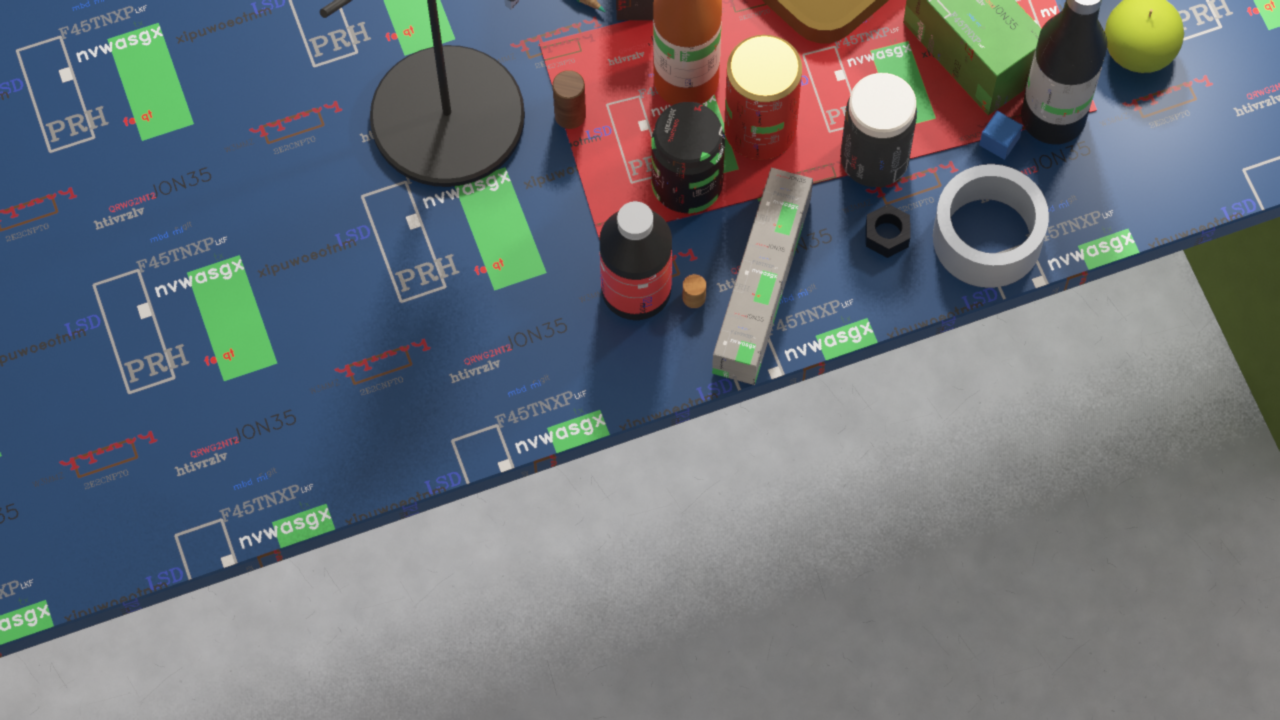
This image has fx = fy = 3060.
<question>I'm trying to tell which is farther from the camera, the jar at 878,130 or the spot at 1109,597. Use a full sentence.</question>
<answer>Between the jar at 878,130 and the spot at 1109,597, the greater distance from the camera belongs to the spot at 1109,597.</answer>
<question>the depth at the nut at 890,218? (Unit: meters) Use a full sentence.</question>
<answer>The depth of the nut at 890,218 is 2.73m.</answer>
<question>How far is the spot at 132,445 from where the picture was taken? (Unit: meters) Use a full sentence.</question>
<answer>The distance from the camera to the spot at 132,445 is 2.67m.</answer>
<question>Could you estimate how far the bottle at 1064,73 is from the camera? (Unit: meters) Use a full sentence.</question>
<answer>Measured from the camera, the bottle at 1064,73 is 2.65m away.</answer>
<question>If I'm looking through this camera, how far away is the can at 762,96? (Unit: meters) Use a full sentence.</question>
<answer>The z-distance from the camera to the can at 762,96 is 2.66m.</answer>
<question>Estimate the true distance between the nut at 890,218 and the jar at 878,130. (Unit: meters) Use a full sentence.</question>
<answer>Between the nut at 890,218 and the jar at 878,130, the distance is 0.11m.</answer>
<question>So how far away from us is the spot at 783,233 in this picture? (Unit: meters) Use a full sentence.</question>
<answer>Relative to the camera, the spot at 783,233 sits at a depth of 2.69m.</answer>
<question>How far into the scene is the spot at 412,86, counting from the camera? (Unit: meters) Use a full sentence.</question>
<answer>Measured from the camera, the spot at 412,86 is 2.78m away.</answer>
